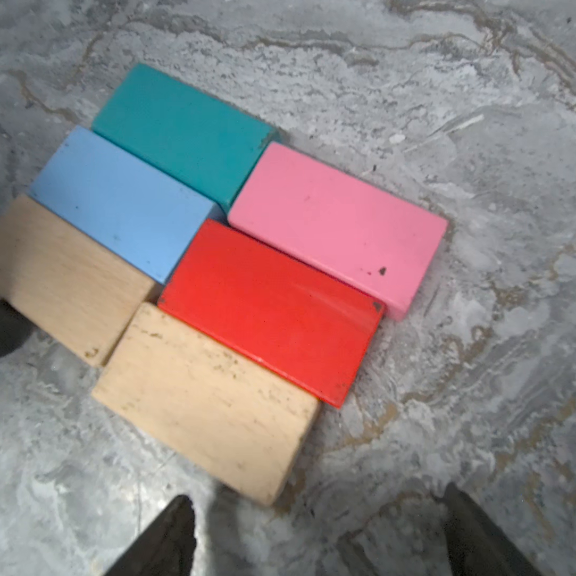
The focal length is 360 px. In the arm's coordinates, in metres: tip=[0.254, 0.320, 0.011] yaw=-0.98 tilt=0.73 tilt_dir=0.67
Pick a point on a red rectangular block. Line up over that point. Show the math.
Red rectangular block: at (279, 311)
Going straight down, the gripper lands at: (325, 511)
Gap right in the image ≈ -0.012 m
Gap up in the image ≈ 0.050 m
Image right, in the arm's axes = (cos(yaw), sin(yaw)) = (cos(-0.98), sin(-0.98)) = (0.557, -0.830)
Image up, in the arm's axes = (-sin(yaw), cos(yaw)) = (0.830, 0.557)
Move = gap right * image right + gap up * image up = -0.012 * (0.557, -0.830) + 0.050 * (0.830, 0.557) = (0.035, 0.038) m
Target = tip + move = (0.254, 0.320) + (0.035, 0.038) = (0.289, 0.358) m
Length of the move = sqrt(0.035^2 + 0.038^2) = 0.052 m
Lined up before moving (within 0.02 m)? 0.052 >= 0.02, so no
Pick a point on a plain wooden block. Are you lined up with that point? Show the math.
Plain wooden block: at (208, 402)
Going straight down, the gripper lands at: (325, 511)
Gap right in the image ≈ -0.030 m
Gap up in the image ≈ 0.026 m
Image right, in the arm's axes = (cos(yaw), sin(yaw)) = (cos(-0.98), sin(-0.98)) = (0.557, -0.830)
Image up, in the arm's axes = (-sin(yaw), cos(yaw)) = (0.830, 0.557)
Move = gap right * image right + gap up * image up = -0.030 * (0.557, -0.830) + 0.026 * (0.830, 0.557) = (0.005, 0.039) m
Target = tip + move = (0.254, 0.320) + (0.005, 0.039) = (0.259, 0.359) m
Length of the move = sqrt(0.005^2 + 0.039^2) = 0.039 m
Lined up (within 0.02 m)? 0.039 >= 0.02, so no
